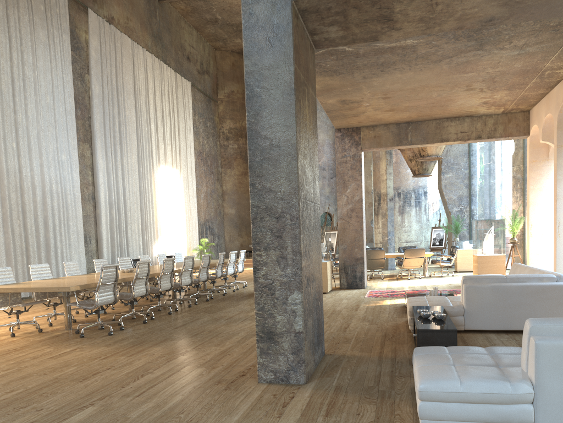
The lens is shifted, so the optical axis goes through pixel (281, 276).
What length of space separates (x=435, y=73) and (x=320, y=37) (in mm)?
3802

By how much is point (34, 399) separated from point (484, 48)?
7.08 meters

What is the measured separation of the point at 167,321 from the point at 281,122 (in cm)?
481

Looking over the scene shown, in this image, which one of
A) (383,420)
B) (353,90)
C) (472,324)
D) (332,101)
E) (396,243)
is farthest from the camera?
(396,243)

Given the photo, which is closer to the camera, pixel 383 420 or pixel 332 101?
pixel 383 420

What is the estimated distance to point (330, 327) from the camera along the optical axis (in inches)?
272

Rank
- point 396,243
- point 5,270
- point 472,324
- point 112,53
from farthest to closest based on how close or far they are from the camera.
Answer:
point 396,243
point 112,53
point 5,270
point 472,324

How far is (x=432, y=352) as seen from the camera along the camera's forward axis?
3752mm

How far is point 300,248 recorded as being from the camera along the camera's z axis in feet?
13.7

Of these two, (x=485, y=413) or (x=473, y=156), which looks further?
(x=473, y=156)

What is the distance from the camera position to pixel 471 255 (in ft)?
50.1

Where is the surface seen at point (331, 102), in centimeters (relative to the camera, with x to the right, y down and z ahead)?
(95, -334, 927)

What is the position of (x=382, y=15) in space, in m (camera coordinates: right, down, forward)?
(0.91, -2.36, 4.37)

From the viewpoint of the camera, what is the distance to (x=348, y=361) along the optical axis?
5.02m

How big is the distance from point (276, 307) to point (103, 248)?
12679 mm

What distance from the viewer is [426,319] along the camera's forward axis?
5.15 meters

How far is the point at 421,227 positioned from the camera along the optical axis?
957 inches

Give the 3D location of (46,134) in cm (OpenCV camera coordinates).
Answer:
(-639, -388, 1314)

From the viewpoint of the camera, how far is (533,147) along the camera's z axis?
10639 millimetres

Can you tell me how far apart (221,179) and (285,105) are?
2299 centimetres

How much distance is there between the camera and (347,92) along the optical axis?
8671 millimetres

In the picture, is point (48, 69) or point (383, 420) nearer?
point (383, 420)

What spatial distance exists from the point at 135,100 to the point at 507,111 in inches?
505
